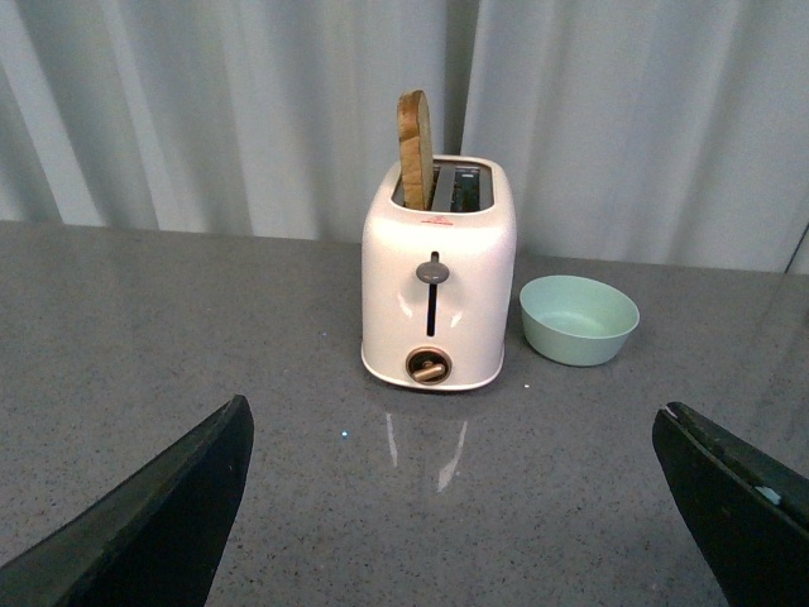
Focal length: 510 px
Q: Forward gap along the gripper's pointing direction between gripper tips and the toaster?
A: 25.6 cm
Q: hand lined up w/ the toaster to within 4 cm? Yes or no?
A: no
